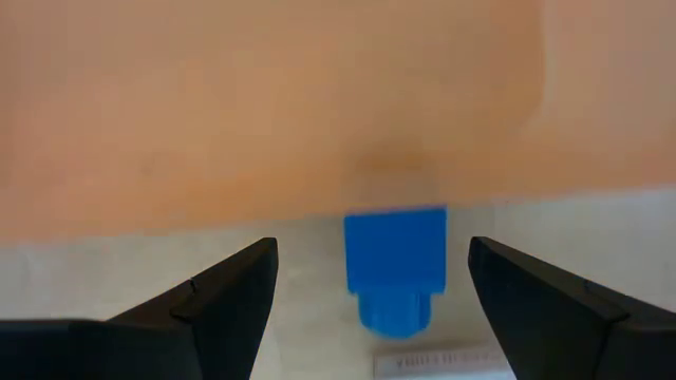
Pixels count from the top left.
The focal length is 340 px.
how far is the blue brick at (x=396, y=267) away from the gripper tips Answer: 1.3 centimeters
